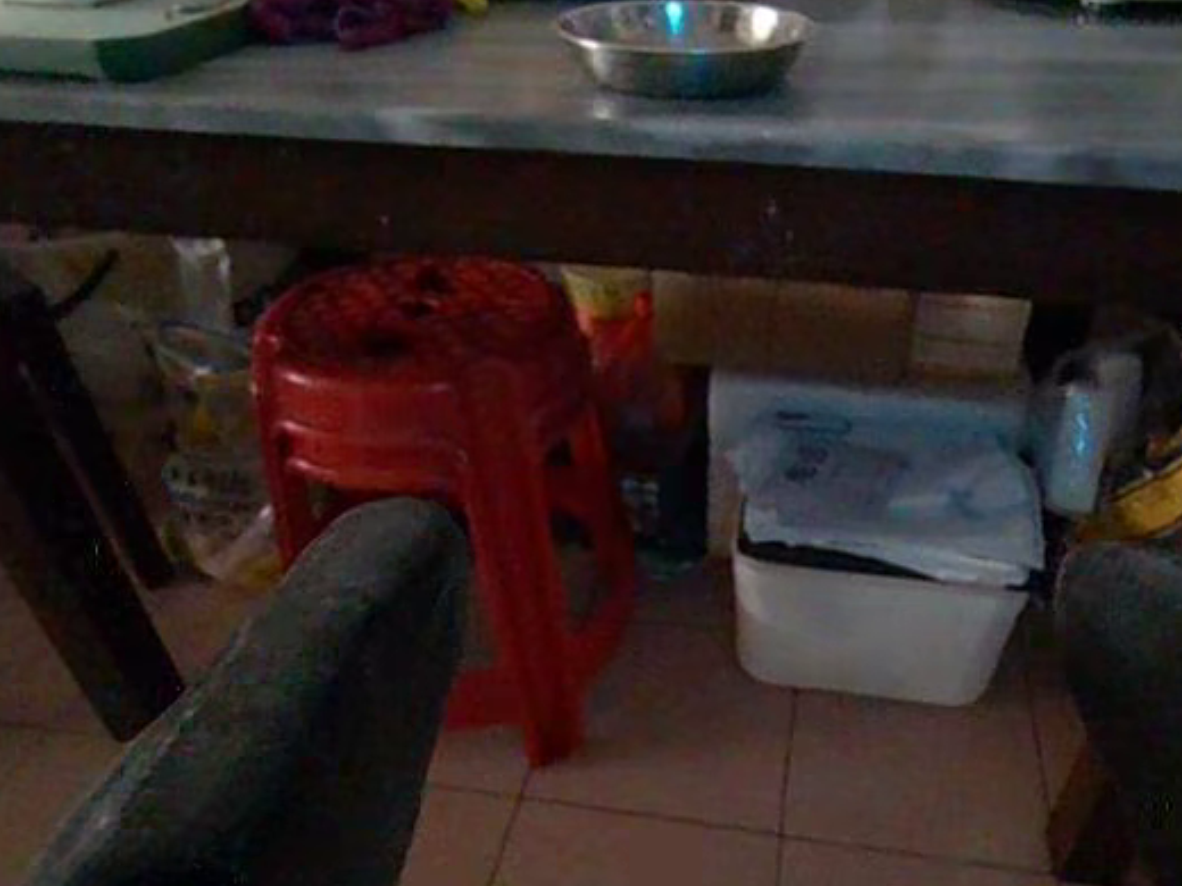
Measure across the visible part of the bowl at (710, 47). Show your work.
Real size ≈ 12.7 cm
Opposite edges: (573, 47), (801, 47)
Size in the image = 801 - 573 = 228 px
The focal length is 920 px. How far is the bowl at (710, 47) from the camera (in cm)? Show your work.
Distance = focal length · real size / size in the image = 920 · 12.7 / 228 = 51.2 cm
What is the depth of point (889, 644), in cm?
100.3
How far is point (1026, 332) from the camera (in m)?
1.068
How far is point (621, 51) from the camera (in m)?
0.506
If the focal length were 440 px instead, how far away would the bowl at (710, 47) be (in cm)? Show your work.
Distance = focal length · real size / size in the image = 440 · 12.7 / 228 = 24.5 cm
